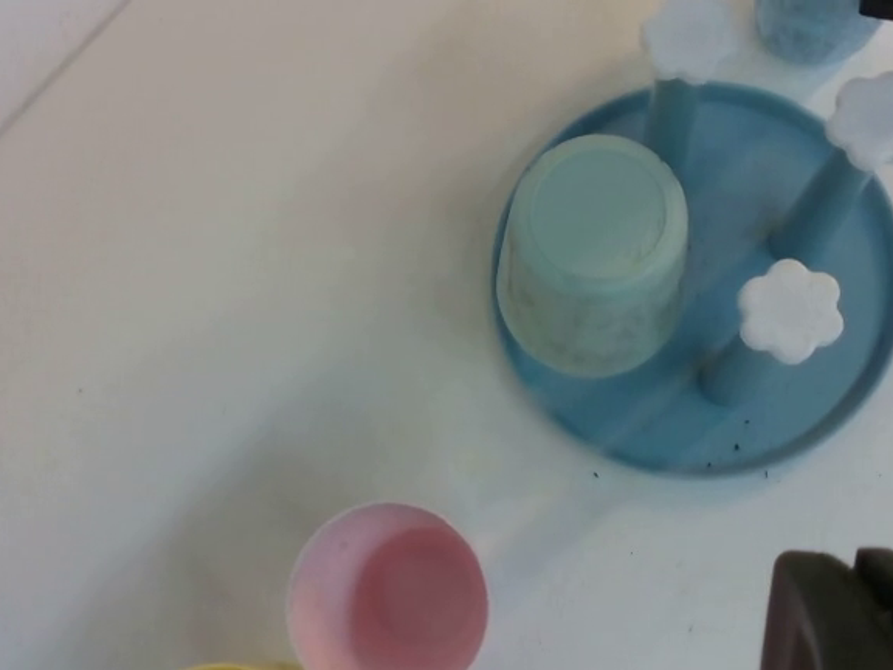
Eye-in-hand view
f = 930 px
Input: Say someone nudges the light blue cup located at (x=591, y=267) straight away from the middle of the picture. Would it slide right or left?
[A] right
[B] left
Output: [A]
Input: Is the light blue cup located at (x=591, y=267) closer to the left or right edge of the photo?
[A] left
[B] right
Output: [B]
